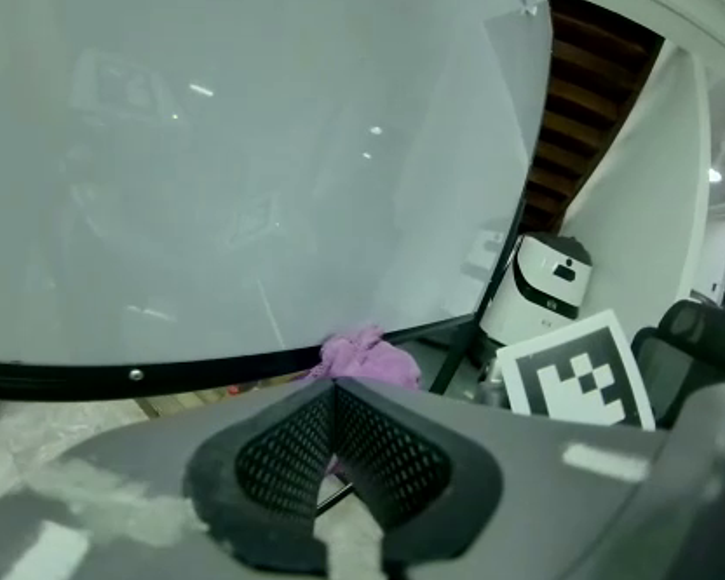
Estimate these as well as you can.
### Let me know the depth of the spot at <518, 58>.
31.7 cm

### Measure how much further back the spot at <567, 296> is relative to the spot at <101, 408>.
91.9 cm

### Camera distance of the spot at <133, 413>?
74.7 cm

### From where the camera sits, does the spot at <527, 274> lie nearer than the spot at <375, 370>?
no

### What depth does the camera see the spot at <478, 364> at?
179.4 cm

### distance from the spot at <518, 58> to the spot at <101, 408>?
154.4 cm

